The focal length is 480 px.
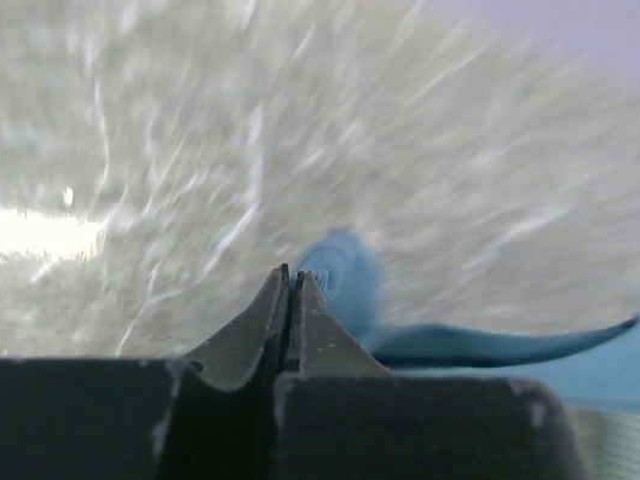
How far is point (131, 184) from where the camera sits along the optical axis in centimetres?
37.6

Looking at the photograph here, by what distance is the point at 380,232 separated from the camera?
0.469 metres

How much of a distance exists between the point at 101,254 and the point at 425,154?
328mm

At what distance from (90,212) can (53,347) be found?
10.4 centimetres

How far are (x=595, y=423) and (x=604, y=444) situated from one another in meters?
0.024

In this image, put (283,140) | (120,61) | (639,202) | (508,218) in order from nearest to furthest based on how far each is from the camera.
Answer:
(120,61) < (283,140) < (508,218) < (639,202)

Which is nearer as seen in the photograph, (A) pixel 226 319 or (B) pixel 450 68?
(A) pixel 226 319

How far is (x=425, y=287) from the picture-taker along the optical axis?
48.7cm

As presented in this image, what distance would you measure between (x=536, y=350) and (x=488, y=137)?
30.4cm

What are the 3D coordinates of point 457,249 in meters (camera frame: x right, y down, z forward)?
(0.147, 0.010, 0.508)

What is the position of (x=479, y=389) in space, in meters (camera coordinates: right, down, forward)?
(0.011, 0.010, 0.033)

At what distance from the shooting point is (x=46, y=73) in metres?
0.355

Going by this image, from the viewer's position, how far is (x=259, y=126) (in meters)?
0.424

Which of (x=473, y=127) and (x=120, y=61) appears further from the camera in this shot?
(x=473, y=127)

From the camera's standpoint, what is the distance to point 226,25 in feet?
1.369

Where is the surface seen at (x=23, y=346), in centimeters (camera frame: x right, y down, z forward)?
(-21.4, 7.7, 33.9)

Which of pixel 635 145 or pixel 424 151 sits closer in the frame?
pixel 424 151

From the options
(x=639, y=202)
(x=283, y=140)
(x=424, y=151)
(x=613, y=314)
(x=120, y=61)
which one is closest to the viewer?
(x=120, y=61)

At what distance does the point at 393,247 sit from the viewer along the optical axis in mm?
474

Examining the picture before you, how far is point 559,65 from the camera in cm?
59.7

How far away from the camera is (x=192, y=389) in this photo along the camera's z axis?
0.133 ft

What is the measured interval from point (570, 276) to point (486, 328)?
0.484 feet

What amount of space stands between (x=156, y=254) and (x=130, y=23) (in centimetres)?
19.3
